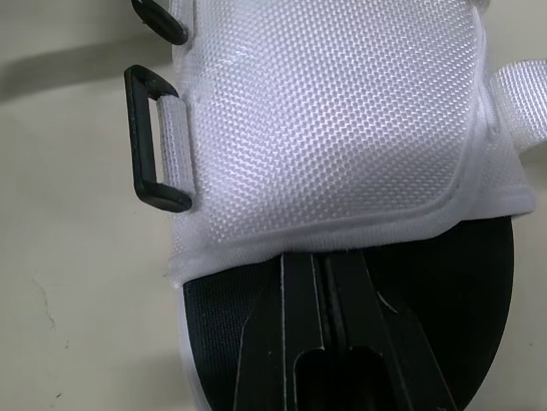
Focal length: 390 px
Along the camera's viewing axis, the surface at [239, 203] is 9 centimeters out.
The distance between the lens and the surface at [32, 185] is 12 centimeters.
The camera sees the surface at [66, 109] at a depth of 14 centimeters.
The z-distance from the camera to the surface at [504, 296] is 9 centimeters.
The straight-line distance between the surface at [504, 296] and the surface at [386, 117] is 5 centimeters.
